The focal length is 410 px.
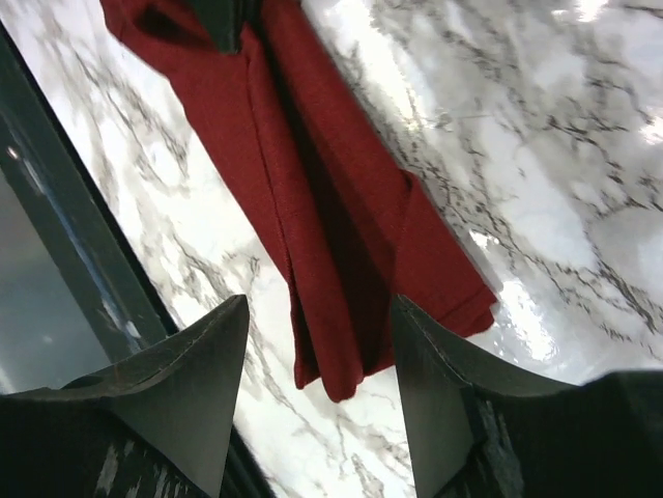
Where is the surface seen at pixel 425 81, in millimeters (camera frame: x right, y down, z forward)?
(39, -74, 176)

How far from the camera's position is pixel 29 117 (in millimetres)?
360

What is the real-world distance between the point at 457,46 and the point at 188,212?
20.5 centimetres

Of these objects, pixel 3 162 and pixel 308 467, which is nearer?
pixel 308 467

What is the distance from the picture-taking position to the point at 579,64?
5.75 inches

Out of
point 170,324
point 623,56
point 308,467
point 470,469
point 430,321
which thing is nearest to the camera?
point 470,469

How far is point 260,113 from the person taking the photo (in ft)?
0.63

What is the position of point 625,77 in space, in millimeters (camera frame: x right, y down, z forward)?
(102, -61, 140)

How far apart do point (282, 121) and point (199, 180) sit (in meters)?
0.10

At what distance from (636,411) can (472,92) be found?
15.9 cm

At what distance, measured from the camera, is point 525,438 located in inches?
2.01

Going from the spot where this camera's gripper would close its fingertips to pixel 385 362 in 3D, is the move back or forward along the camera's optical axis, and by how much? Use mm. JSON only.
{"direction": "forward", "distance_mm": 54}

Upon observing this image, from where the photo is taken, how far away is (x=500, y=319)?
0.19 meters

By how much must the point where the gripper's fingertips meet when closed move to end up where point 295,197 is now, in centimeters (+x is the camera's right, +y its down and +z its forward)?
(-1.1, -4.4, 3.4)

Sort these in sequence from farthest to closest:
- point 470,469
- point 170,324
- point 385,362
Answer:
point 170,324
point 385,362
point 470,469

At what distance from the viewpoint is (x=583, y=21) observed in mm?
141

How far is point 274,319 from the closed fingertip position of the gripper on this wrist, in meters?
0.14

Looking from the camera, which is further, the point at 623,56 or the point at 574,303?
the point at 574,303

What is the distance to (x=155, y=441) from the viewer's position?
0.07 m

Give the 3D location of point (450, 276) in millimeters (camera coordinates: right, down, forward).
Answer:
(52, 11, 183)

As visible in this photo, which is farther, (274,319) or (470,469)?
(274,319)

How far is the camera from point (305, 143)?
202mm

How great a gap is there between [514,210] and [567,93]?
4.8 centimetres

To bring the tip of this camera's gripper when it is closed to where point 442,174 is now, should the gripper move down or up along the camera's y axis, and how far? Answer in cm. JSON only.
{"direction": "up", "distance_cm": 5.4}

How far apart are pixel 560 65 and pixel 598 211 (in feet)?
0.19

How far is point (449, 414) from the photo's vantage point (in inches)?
2.96
